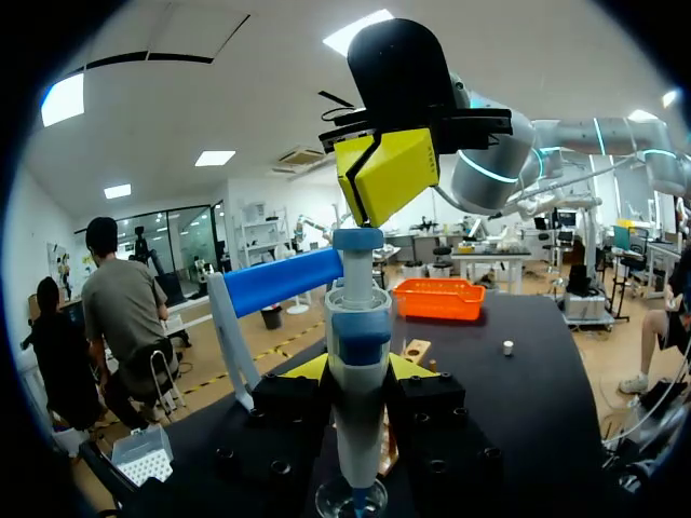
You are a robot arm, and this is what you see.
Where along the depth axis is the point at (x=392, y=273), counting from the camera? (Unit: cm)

464.9 cm

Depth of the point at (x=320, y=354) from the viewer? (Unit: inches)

21.9 in

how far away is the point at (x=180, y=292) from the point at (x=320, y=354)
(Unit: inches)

63.6 in

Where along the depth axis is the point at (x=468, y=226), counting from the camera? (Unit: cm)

387.4 cm

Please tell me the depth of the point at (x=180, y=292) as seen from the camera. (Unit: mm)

1462 mm

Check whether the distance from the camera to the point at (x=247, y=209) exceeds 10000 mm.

nope

